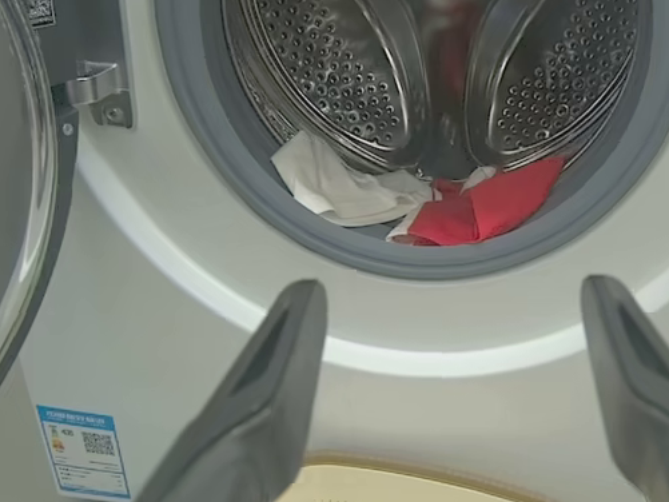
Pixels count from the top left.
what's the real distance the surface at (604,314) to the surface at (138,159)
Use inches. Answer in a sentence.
The surface at (604,314) and the surface at (138,159) are 16.8 in apart.
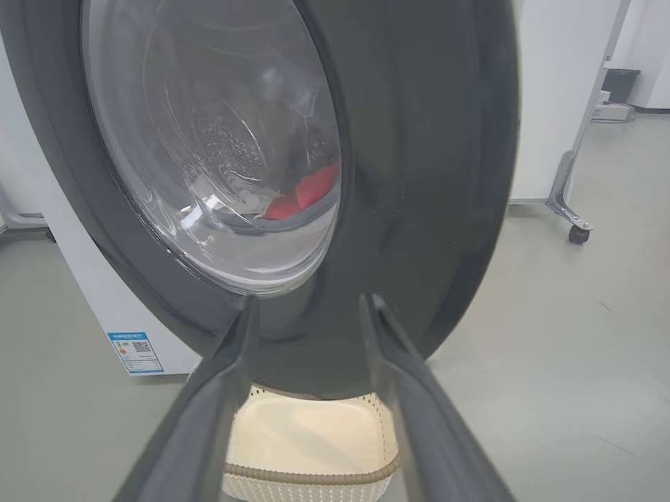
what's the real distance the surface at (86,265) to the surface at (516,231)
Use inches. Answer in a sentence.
The surface at (86,265) and the surface at (516,231) are 45.7 in apart.
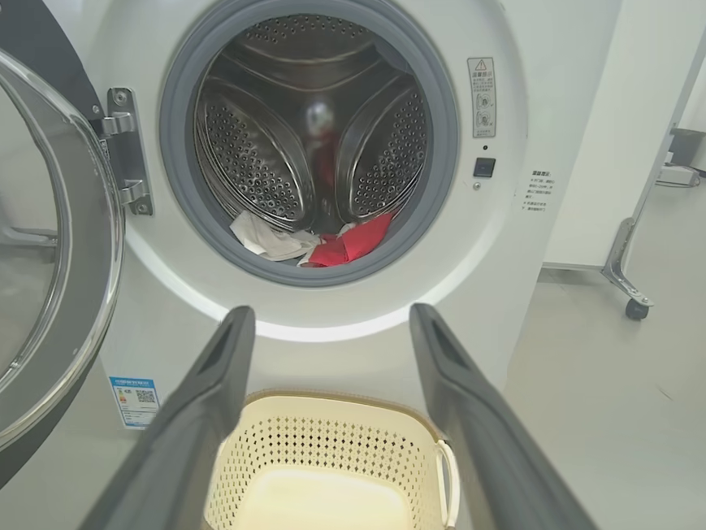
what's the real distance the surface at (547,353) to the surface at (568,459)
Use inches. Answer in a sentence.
The surface at (547,353) and the surface at (568,459) are 11.8 in apart.
